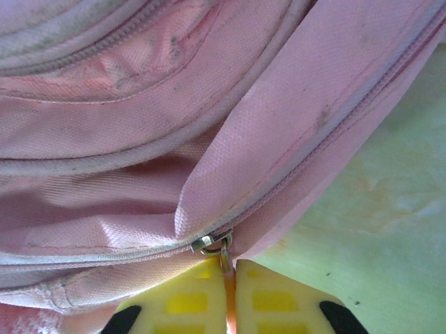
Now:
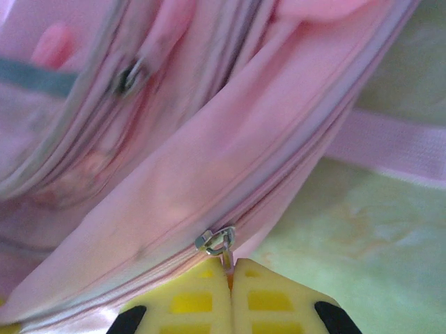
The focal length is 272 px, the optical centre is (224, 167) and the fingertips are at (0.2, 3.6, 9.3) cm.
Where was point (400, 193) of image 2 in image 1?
[418, 163]
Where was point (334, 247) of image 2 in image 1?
[354, 222]
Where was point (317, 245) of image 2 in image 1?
[335, 221]
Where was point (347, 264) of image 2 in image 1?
[367, 238]
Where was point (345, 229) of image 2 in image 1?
[364, 203]
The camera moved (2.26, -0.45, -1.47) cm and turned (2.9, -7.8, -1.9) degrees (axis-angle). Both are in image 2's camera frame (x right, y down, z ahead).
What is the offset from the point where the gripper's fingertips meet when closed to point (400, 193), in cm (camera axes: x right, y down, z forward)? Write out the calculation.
Match in image 1: (418, 163)
Lens distortion: small
Without the rotation = (418, 163) rotated by (-2.9, 7.8, 1.9) degrees = (480, 185)
Disparity in x = 480 - 400 = 80 px
Pixels from centre = 480 - 224 = 256 px
Depth = (focal length * move right - pixels from centre * move ahead) / disparity = (272 * 2.26 - 256 * (-1.47)) / 80 = (614.72 - (-376.32)) / 80 = 991.04 / 80 = 12.4 cm
Right of the camera = (x - centre x) * depth / focal length = (400 - 224) * 12.4 / 272 = 8.0 cm
Down from the camera = (y - centre y) * depth / focal length = (193 - 167) * 12.4 / 272 = 1.2 cm
Offset = (right, down, depth) - fingertips = (8.0, 1.2, 12.4) - (0.2, 3.6, 9.3) = (7.8, -2.4, 3.1) cm
Between the fingers? no
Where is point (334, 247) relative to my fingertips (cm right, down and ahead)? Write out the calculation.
Match in image 1: (354, 222)
Lens distortion: small
Without the rotation = (354, 222) rotated by (-2.9, 7.8, 1.9) degrees = (403, 247)
Disparity in x = 403 - 334 = 69 px
Pixels from centre = 403 - 224 = 179 px
Depth = (focal length * move right - pixels from centre * move ahead) / disparity = (272 * 2.26 - 179 * (-1.47)) / 69 = (614.72 - (-263.13)) / 69 = 877.85 / 69 = 12.7 cm
Right of the camera = (x - centre x) * depth / focal length = (334 - 224) * 12.7 / 272 = 5.1 cm
Down from the camera = (y - centre y) * depth / focal length = (247 - 167) * 12.7 / 272 = 3.7 cm
Offset = (right, down, depth) - fingertips = (5.1, 3.7, 12.7) - (0.2, 3.6, 9.3) = (4.9, 0.1, 3.4) cm
Between the fingers? no
